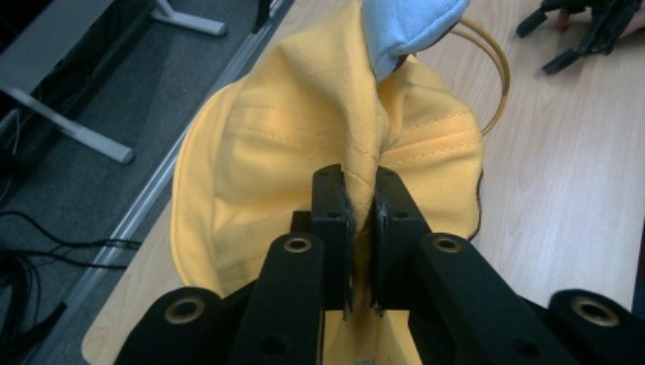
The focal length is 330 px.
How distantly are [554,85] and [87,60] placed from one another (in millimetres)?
2090

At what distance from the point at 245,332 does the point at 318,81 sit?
0.298ft

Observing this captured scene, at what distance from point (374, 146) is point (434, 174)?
0.065 metres

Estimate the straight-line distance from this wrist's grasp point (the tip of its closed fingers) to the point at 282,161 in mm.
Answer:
48

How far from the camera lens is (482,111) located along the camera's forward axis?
474 millimetres

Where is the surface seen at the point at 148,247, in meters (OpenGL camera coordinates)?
(-0.264, -0.097, -0.498)

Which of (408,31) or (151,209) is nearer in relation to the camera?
(408,31)

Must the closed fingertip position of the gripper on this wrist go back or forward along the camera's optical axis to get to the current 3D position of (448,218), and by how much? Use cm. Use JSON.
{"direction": "forward", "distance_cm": 3.5}

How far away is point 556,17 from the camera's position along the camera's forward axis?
51.3 centimetres

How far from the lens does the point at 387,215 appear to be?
0.081 meters

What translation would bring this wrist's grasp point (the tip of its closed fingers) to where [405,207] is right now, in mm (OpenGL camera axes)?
(12, 1, 29)

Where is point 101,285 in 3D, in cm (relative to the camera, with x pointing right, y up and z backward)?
(-79.0, -36.5, -116.9)

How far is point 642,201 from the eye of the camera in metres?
0.383

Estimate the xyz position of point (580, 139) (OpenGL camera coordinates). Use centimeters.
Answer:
(33.7, 5.7, -42.8)

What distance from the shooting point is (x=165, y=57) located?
5.276ft

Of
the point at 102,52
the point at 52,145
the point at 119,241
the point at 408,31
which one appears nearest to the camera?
the point at 408,31

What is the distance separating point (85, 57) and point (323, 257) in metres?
2.209

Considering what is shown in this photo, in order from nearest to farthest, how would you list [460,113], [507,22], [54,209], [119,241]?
[460,113] < [507,22] < [119,241] < [54,209]

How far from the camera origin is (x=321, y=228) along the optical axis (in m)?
0.080

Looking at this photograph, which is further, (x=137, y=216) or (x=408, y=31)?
(x=137, y=216)

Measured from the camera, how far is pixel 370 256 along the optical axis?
0.093 m

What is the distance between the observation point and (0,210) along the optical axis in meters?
1.419

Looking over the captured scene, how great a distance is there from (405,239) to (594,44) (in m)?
0.519

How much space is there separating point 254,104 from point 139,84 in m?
1.698

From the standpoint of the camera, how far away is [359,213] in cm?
9.2

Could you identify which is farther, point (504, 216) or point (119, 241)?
point (119, 241)

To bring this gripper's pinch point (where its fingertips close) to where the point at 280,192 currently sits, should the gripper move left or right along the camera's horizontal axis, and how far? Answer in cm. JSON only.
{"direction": "left", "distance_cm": 2.8}
